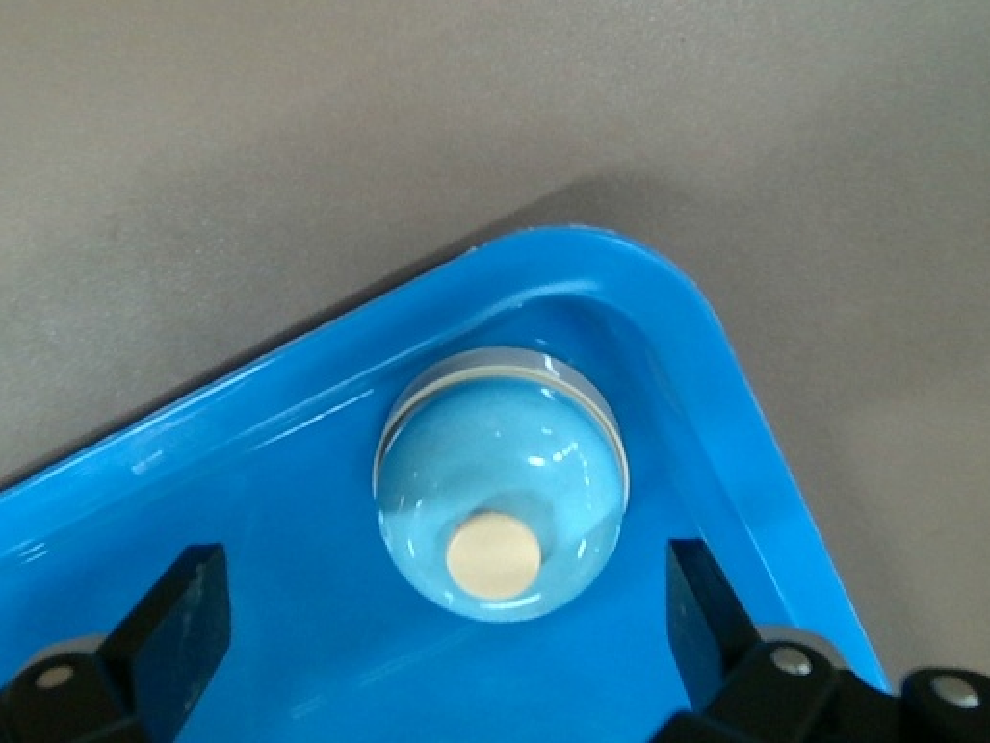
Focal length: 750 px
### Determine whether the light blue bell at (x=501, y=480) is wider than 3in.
No

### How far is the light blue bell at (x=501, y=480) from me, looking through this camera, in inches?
6.4

